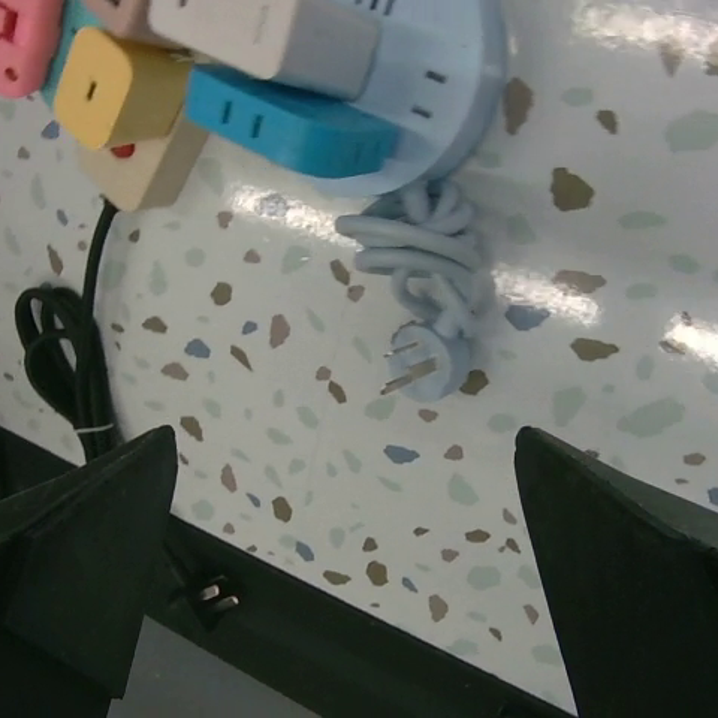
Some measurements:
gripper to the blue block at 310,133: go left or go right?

Left

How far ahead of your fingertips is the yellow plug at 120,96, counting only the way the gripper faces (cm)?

About 13.9 cm

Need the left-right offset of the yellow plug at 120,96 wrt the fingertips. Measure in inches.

Left by 3.4 in

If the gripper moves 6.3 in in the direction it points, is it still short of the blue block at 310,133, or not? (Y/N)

N

